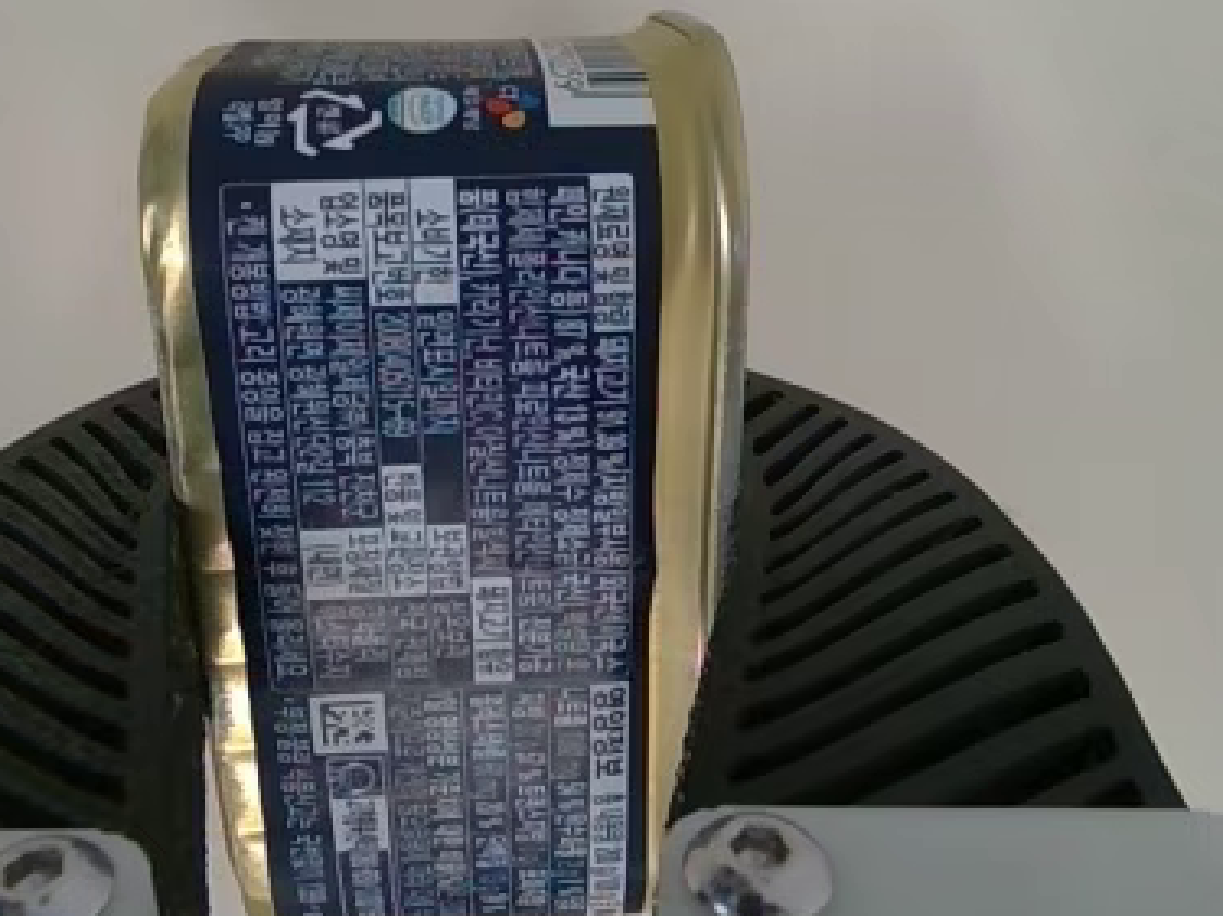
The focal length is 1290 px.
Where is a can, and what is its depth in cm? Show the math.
Pixel: (445, 265)
Edges: (179, 495), (735, 457)
Span in the image = √((735 − 179)² + (495 − 457)²) = 557 px
Physical span ≈ 4.5 cm
Distance = focal length × physical span / span in the image = 1290 × 4.5 / 557 = 10.4 cm
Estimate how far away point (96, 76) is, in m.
0.200
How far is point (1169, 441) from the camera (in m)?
0.283
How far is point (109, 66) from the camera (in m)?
0.200
